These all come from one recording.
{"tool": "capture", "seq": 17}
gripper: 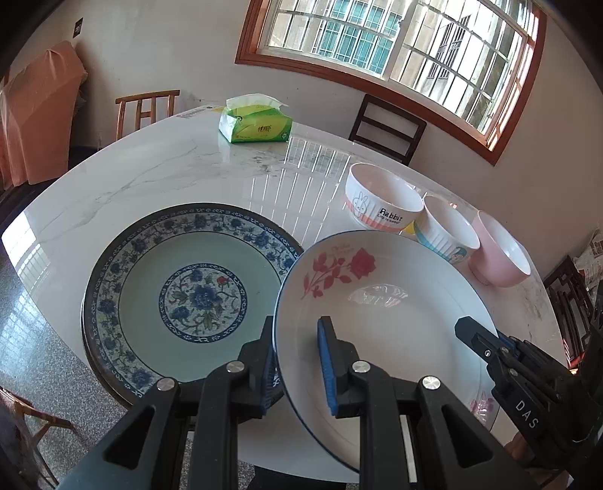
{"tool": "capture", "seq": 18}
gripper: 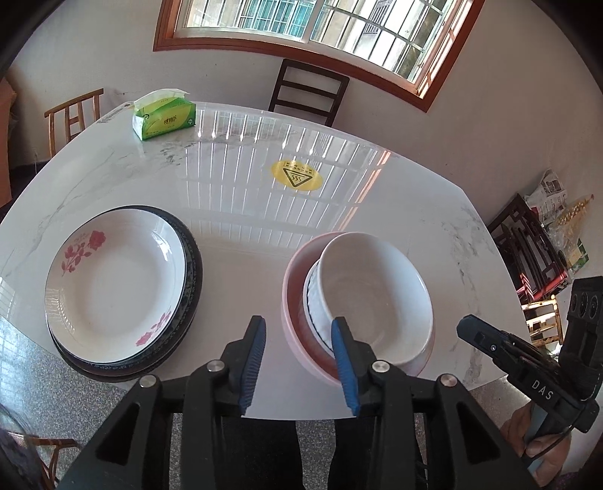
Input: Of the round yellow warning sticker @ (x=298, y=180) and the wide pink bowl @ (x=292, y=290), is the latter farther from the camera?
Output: No.
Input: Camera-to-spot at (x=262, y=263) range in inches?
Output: 10.6 in.
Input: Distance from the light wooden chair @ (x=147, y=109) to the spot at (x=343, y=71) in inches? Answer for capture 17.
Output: 44.0 in.
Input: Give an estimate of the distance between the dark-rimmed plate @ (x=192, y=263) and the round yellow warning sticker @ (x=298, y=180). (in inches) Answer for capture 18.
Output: 9.9 in.
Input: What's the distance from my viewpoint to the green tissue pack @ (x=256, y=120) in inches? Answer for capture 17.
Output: 15.0 in.
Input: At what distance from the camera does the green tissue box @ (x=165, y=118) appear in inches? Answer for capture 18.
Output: 13.7 in.
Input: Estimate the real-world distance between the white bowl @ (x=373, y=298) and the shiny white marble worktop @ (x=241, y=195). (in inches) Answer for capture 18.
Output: 9.3 in.
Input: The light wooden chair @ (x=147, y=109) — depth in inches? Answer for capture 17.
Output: 36.8 in.
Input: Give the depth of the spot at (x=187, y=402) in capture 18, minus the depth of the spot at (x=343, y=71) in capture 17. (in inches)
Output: -30.7 in.
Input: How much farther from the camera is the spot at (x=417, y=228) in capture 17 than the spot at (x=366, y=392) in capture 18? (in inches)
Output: 8.9 in.
